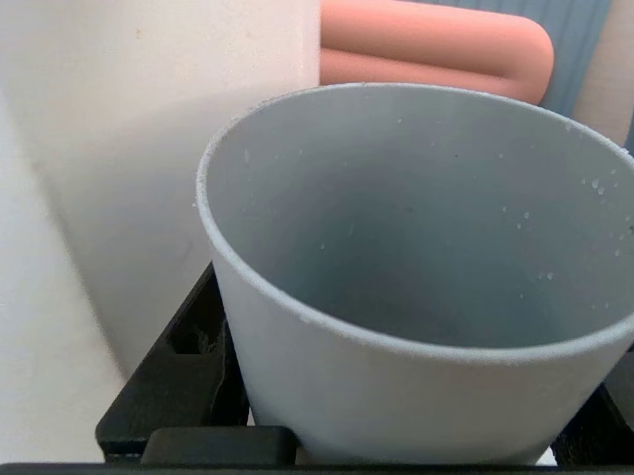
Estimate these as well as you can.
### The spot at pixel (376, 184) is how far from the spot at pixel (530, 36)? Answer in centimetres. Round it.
approx. 95 centimetres

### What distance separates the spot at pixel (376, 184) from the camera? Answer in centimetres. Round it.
approx. 12 centimetres

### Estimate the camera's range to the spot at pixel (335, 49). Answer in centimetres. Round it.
approx. 96 centimetres

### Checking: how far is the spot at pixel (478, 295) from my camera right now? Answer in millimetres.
approx. 119 millimetres

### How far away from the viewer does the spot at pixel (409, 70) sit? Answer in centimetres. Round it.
approx. 95 centimetres

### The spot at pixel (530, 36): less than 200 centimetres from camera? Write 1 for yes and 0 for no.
1

